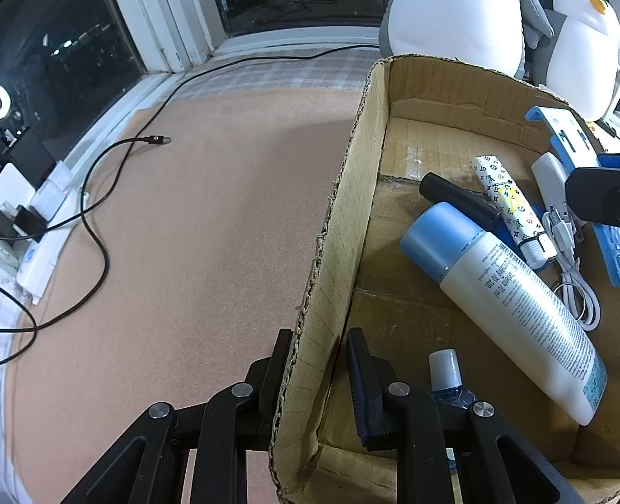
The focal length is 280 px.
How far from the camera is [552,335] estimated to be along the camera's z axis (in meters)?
0.08

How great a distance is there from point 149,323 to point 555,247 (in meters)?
0.25

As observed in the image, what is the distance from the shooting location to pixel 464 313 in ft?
0.41

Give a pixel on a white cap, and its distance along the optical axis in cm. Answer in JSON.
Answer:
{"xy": [443, 367], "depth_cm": 10.1}

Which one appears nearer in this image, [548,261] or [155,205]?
[548,261]

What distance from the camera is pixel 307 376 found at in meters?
0.08

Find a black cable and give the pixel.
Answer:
(98,236)

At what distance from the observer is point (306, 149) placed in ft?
0.68

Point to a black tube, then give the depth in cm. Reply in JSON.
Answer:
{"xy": [459, 198], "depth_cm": 14.0}

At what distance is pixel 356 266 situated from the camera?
0.14 meters

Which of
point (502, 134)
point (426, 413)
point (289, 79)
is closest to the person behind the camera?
point (426, 413)

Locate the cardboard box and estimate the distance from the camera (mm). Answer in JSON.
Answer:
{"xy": [328, 254], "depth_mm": 93}

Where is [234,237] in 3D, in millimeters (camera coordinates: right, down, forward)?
(-49, -10, 175)

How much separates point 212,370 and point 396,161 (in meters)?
0.18

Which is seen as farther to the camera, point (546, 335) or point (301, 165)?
point (301, 165)

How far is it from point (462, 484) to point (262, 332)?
118 millimetres

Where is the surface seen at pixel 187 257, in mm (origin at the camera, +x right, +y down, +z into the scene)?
(-82, 3, 173)

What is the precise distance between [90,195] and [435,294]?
13.59 inches

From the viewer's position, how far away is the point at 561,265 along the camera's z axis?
11.2cm

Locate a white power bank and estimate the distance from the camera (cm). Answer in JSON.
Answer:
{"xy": [550, 177], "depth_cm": 12.8}

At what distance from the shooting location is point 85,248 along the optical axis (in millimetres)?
197

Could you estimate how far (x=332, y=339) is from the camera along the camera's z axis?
0.11 metres

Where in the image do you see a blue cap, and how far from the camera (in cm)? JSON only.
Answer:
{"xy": [443, 240], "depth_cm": 12.0}
